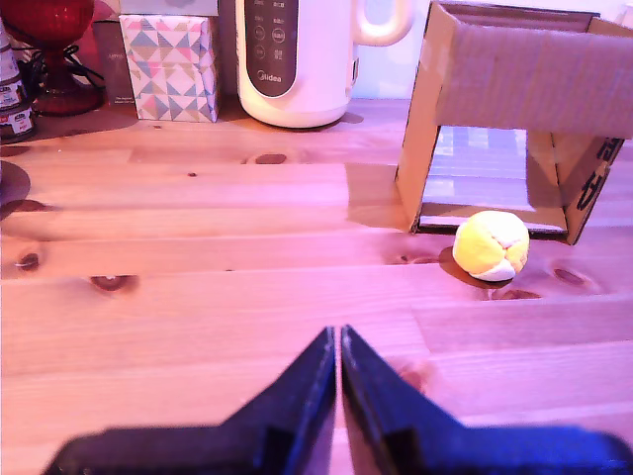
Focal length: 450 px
Between pixel (x=473, y=193) and pixel (x=200, y=290), the object deeper in the scene is pixel (x=473, y=193).
As far as I can tell, pixel (x=223, y=336) is 0.277 metres from the camera.
Along the camera's viewing axis, pixel (x=78, y=408) is 0.236 metres out.
In the comparison between pixel (x=311, y=437) and pixel (x=461, y=397), the closer to the camera is pixel (x=311, y=437).
Measured from the camera, pixel (x=185, y=89) is 0.512 metres away.
Pixel (x=78, y=408) and pixel (x=185, y=89) sit about 0.381 metres from each other.
The distance from pixel (x=311, y=437) to pixel (x=223, y=336) is 0.209 metres.
